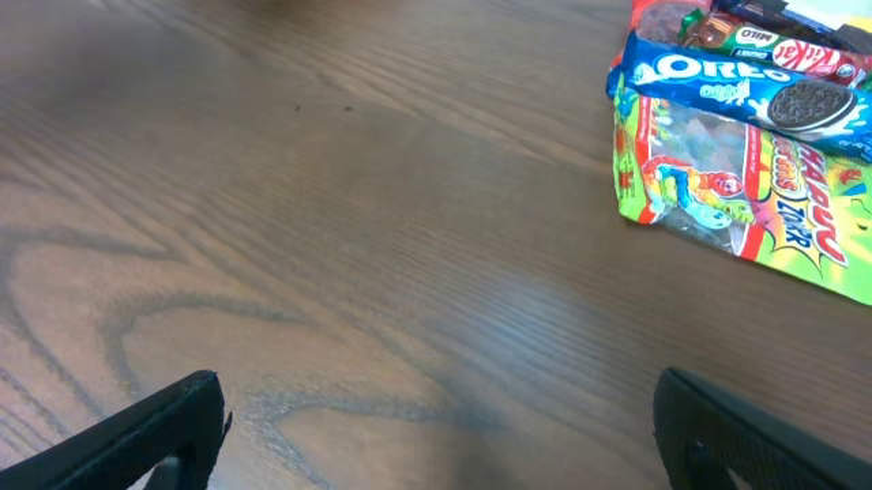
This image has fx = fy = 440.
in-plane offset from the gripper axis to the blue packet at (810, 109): Right: 25.5 centimeters / up: 3.0 centimeters
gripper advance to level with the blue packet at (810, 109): 23.8 centimeters
